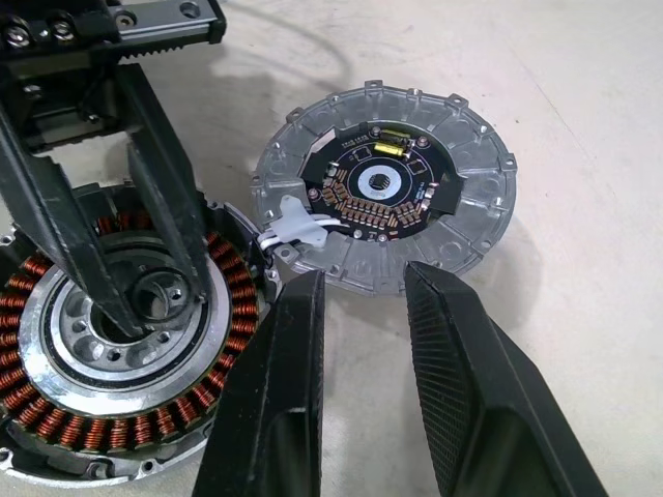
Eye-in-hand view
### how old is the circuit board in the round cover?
Can't tell its age from a photo.

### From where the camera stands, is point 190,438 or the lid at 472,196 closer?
Point 190,438.

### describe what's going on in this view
An opened motor lies on a pale surface, with a ring of copper windings around a metal hub on the left. Its round cover sits beside it, holding a dark circuit board and joined by white wires. Black gripper jaws reach in from the bottom, and another black gripper is over the hub.

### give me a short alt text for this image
Black robot grippers working over an opened electric motor and its detached round cover.

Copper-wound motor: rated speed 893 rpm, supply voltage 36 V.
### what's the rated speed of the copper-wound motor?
893 rpm

